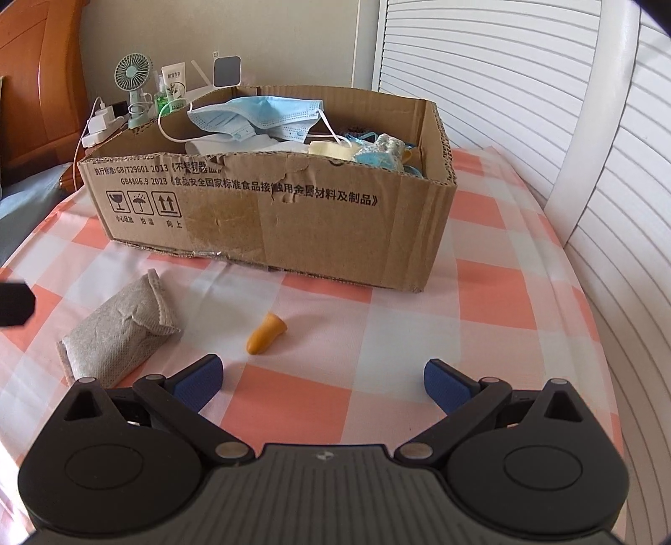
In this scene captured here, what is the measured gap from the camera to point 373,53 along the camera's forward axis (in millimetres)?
742

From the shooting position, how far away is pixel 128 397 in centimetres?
7.8

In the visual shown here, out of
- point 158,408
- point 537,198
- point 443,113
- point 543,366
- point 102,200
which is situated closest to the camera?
point 158,408

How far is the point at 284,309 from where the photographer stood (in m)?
0.177

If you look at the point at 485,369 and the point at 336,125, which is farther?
the point at 336,125

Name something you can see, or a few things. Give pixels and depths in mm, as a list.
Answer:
- fan (133, 90): 545 mm
- cardboard box (269, 217): 164 mm

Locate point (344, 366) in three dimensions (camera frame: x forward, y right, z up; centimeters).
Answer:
(15.4, 0.9, -4.0)

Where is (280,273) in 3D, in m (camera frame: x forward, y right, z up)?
(0.196, -0.029, 0.008)

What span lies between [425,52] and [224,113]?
524 mm

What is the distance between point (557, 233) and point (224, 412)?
36.1 centimetres

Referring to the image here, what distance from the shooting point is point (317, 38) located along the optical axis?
0.705 metres

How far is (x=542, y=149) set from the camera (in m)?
0.312

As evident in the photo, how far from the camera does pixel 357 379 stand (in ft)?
0.489

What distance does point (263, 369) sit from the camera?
0.151 metres

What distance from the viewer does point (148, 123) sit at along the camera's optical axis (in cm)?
22.0

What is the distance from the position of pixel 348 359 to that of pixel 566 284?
189mm

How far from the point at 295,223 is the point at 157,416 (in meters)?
0.119

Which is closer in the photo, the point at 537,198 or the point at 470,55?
the point at 537,198
